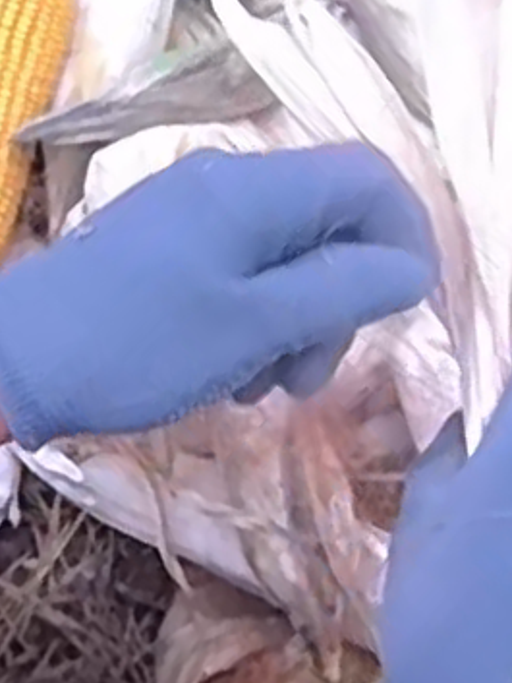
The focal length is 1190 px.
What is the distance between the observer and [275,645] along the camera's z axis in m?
0.69

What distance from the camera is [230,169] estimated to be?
1.063 feet

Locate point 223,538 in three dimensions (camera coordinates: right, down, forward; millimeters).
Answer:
(-19, 113, 693)

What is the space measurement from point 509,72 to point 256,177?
0.324 feet

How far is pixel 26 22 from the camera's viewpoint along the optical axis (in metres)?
0.71

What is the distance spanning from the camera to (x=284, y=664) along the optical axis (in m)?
0.68

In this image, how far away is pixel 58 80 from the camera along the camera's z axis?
733 millimetres

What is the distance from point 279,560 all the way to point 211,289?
1.158ft

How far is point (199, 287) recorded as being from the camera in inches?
12.31

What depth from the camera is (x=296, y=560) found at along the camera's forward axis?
637mm

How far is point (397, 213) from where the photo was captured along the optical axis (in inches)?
13.23

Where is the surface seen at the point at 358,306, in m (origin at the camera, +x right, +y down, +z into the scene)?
(0.028, -0.010, 0.327)

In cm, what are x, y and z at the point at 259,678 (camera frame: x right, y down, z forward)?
(0.2, 18.9, 68.4)

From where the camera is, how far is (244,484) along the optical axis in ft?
2.19
